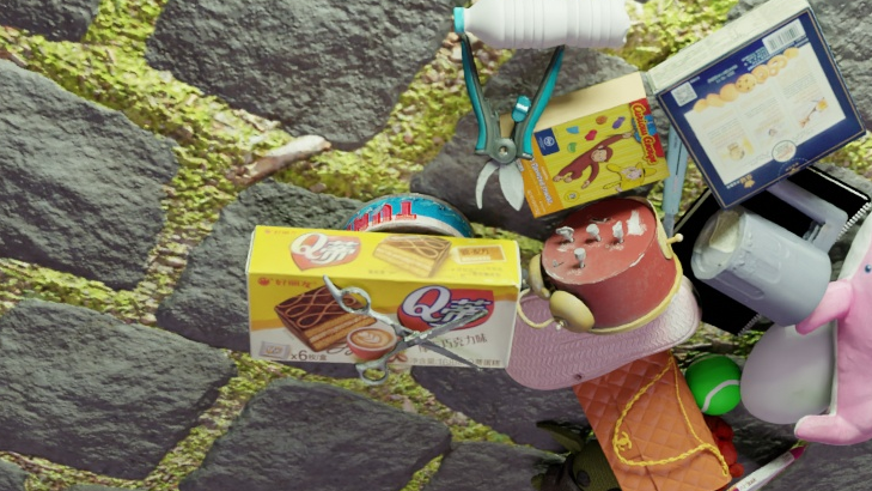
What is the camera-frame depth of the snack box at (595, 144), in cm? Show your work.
Opposite edges: (522, 167), (656, 127)
True size across the view ≈ 12.2 cm
Size in pixels = √((656 − 522)² + (167 − 127)²) = 140 px
Focal length ≈ 1100 px
Depth = focal length × true size ÷ size in pixels = 1100 × 12.2 ÷ 140 = 95.9 cm
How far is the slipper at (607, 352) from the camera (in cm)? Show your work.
Opposite edges: (511, 343), (699, 325)
True size across the view ≈ 18.6 cm
Size in pixels = √((699 − 511)² + (343 − 325)²) = 189 px
Depth = focal length × true size ÷ size in pixels = 1100 × 18.6 ÷ 189 = 108.3 cm
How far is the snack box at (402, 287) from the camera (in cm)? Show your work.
Opposite edges: (248, 296), (516, 313)
True size across the view ≈ 23.8 cm
Size in pixels = √((516 − 248)² + (313 − 296)²) = 269 px
Depth = focal length × true size ÷ size in pixels = 1100 × 23.8 ÷ 269 = 97.3 cm
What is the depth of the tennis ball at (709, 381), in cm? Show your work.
Opposite edges: (712, 353), (712, 416)
True size across the view ≈ 6.6 cm
Size in pixels = 416 − 353 = 63 px
Depth = focal length × true size ÷ size in pixels = 1100 × 6.6 ÷ 63 = 115.2 cm
